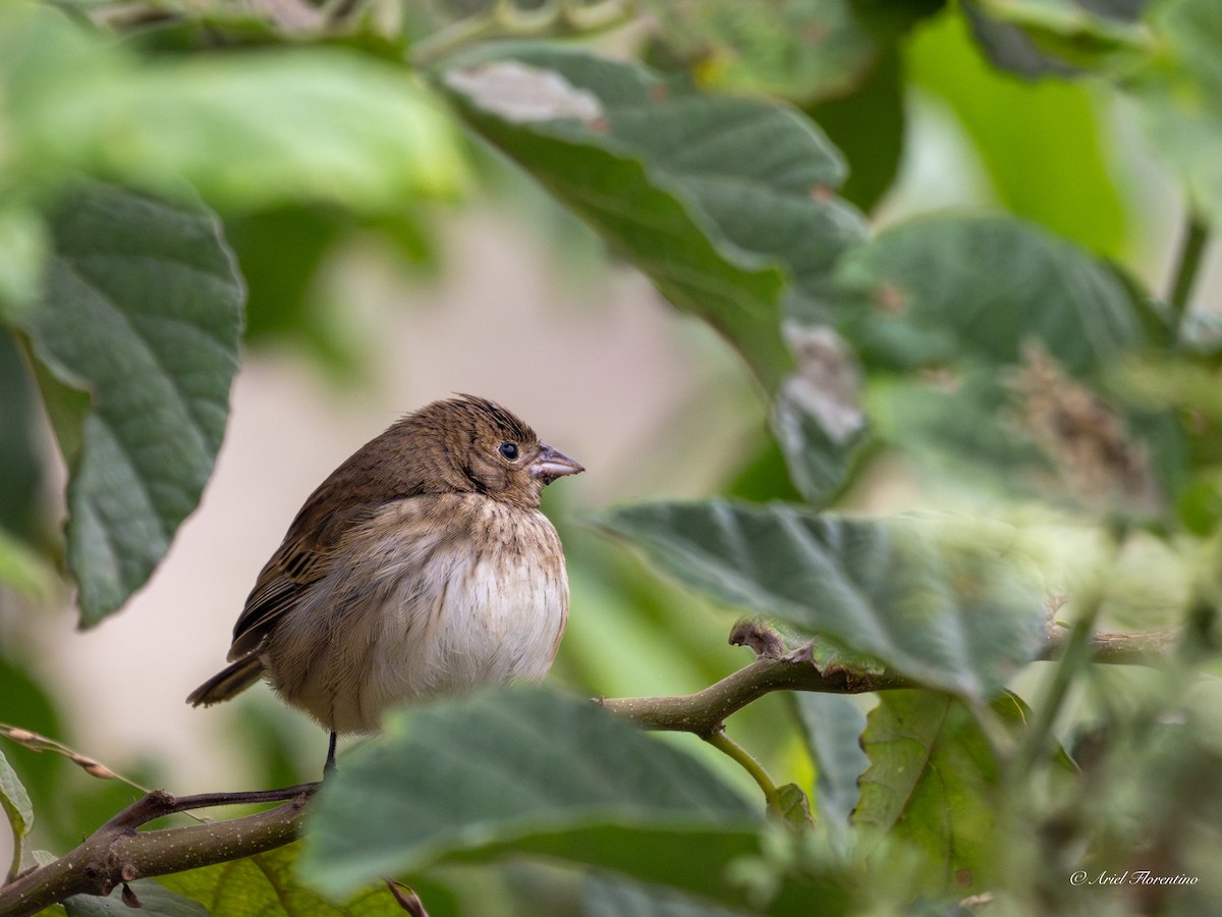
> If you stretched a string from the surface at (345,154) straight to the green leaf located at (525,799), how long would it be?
about 10.4 cm
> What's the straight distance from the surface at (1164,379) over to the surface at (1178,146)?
about 3.8 cm
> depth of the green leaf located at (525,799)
about 34.2 cm
